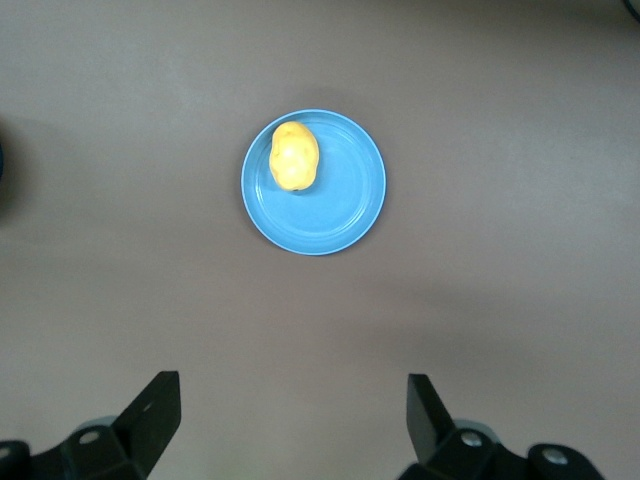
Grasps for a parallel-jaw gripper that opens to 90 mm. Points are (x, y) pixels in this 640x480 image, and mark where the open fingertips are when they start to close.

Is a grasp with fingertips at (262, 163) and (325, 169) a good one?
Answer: Yes

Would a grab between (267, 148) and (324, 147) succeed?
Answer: Yes

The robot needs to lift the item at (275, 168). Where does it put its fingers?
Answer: [[263, 156], [326, 157]]

